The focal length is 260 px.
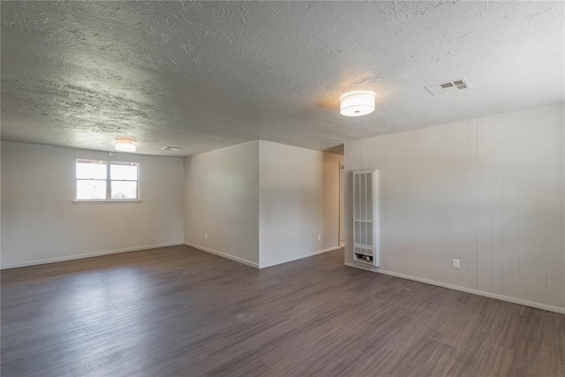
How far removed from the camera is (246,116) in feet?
11.4

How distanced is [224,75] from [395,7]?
1386 mm

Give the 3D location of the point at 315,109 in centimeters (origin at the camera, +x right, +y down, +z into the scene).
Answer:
(41, -96, 315)

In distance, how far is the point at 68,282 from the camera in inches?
165

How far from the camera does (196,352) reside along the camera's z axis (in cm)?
230

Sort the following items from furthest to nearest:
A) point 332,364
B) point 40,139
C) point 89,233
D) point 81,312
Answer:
point 89,233 > point 40,139 > point 81,312 > point 332,364

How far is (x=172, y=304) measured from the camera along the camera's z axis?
3.33 meters

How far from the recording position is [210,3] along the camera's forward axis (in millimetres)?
1399

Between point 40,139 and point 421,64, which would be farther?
point 40,139

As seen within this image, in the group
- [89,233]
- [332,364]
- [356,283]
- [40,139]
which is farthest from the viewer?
[89,233]

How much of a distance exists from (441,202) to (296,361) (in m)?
3.15

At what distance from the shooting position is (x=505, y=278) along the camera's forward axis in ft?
11.0

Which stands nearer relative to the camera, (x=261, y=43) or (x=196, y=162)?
(x=261, y=43)

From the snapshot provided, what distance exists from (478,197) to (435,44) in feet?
8.83

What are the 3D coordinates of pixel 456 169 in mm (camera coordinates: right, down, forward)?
(2558, -285, 3770)

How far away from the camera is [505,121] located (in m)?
3.38

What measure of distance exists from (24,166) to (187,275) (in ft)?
13.5

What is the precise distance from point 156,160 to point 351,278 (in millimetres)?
5771

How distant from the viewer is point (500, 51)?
74.4 inches

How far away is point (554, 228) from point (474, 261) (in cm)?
95

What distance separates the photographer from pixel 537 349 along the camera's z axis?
2322 mm

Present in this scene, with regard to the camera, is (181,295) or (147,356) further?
(181,295)

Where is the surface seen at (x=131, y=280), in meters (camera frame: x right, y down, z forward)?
(-2.51, 1.53, 4.29)
